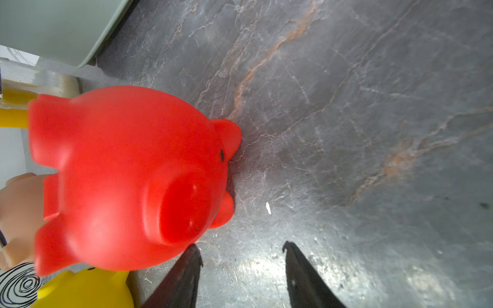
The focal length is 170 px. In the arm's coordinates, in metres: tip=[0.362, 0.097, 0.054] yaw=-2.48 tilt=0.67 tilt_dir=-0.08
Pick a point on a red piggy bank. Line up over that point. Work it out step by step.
Red piggy bank: at (139, 154)
Spot straight below the gripper: (271, 221)
Gap right in the image ~ -0.031 m
Gap up in the image ~ 0.050 m
Image right, in the arm's axes = (cos(yaw), sin(yaw)) = (cos(-2.48), sin(-2.48)) = (-0.789, -0.614)
Image up, in the arm's axes = (-sin(yaw), cos(yaw)) = (0.614, -0.789)
Move = gap right * image right + gap up * image up = -0.031 * (-0.789, -0.614) + 0.050 * (0.614, -0.789) = (0.055, -0.020) m
Target = tip + move = (0.362, 0.097) + (0.055, -0.020) = (0.417, 0.077) m
Distance to move = sqrt(0.055**2 + (-0.020)**2) = 0.059 m
Lined up before the move (within 0.02 m)? 0.059 >= 0.02, so no
